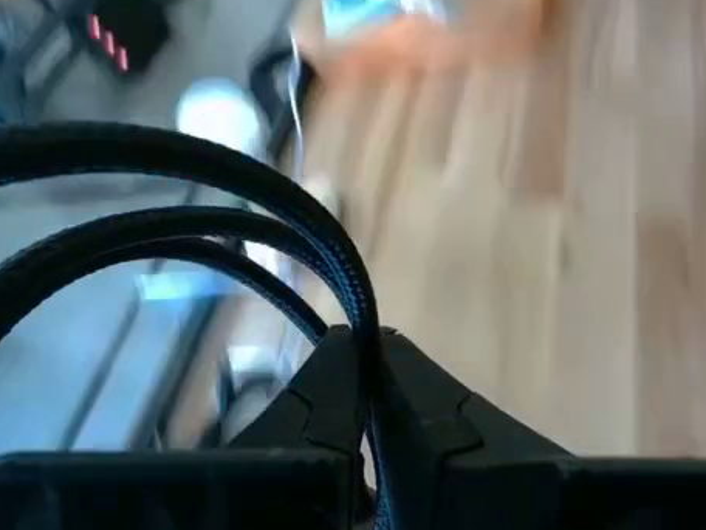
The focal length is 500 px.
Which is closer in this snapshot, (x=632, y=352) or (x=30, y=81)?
(x=632, y=352)

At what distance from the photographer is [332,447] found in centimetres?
6.0

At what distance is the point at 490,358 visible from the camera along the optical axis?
32.4 cm

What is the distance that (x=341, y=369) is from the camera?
83 mm

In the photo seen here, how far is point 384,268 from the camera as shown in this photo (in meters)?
0.399

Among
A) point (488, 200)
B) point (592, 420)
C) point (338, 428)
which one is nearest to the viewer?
point (338, 428)

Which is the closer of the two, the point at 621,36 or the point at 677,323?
the point at 677,323

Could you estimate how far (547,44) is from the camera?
45.6 cm

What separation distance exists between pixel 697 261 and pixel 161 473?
0.343 meters

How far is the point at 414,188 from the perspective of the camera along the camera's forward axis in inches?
16.97

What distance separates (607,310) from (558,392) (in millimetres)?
59

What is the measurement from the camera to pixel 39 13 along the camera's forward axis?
116.89 inches

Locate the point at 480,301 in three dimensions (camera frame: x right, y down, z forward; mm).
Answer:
(86, 25, 347)

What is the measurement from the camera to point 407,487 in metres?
0.074

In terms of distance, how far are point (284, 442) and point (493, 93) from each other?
44.8cm

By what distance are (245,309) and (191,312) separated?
51 mm

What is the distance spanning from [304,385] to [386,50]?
0.519m

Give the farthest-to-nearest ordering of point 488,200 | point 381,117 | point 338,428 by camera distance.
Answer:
point 381,117
point 488,200
point 338,428

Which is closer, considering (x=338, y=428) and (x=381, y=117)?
(x=338, y=428)

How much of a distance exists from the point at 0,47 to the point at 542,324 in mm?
3517

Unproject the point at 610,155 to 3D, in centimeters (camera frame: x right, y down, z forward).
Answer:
(18.1, -7.7, 36.6)

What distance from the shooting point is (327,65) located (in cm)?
56.6

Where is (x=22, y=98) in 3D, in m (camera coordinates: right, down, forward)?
(-2.064, -1.040, 2.989)
